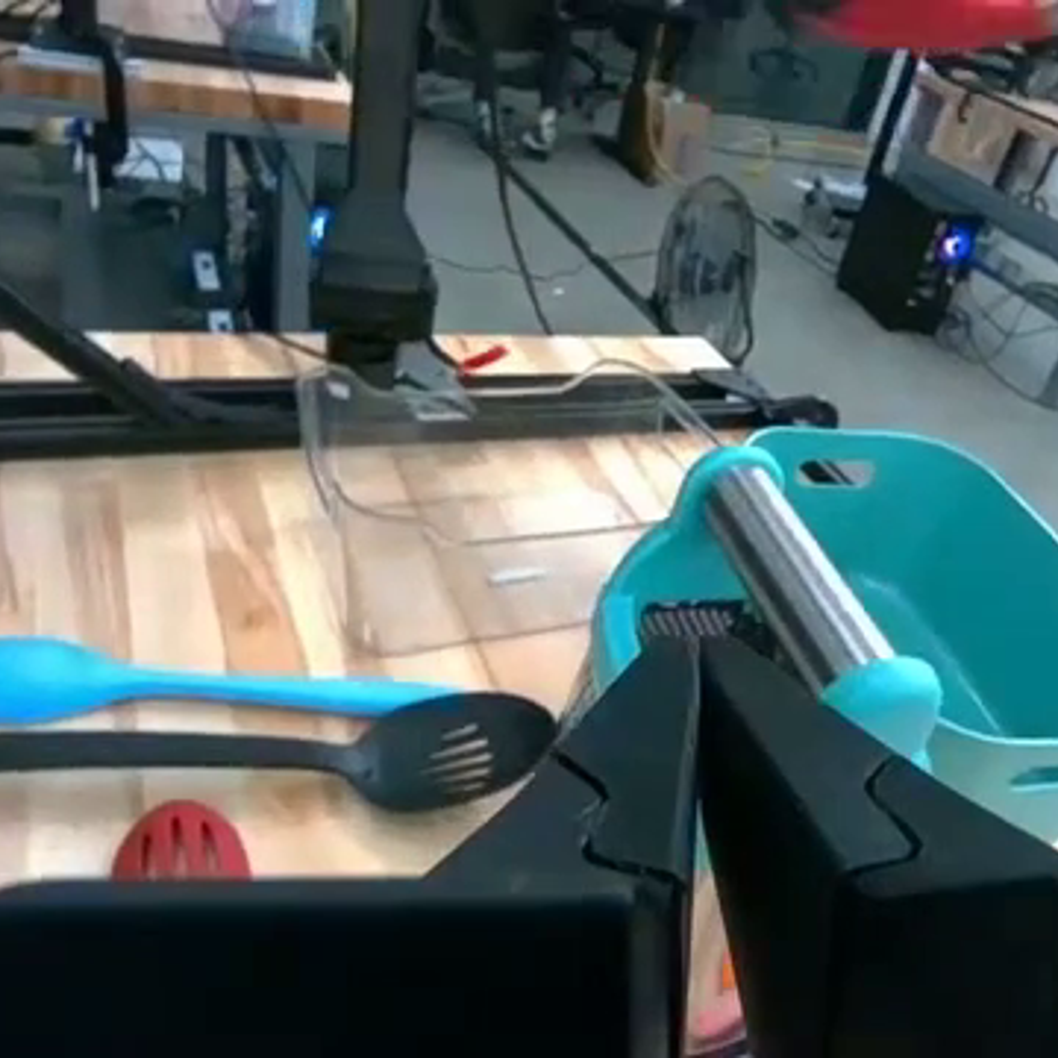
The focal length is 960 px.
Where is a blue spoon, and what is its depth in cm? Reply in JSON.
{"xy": [19, 677], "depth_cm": 46.4}
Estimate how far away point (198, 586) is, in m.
0.565
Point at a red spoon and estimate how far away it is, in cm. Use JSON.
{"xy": [180, 841], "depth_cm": 41.7}
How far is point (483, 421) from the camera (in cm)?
76.9
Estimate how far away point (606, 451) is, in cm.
80.0
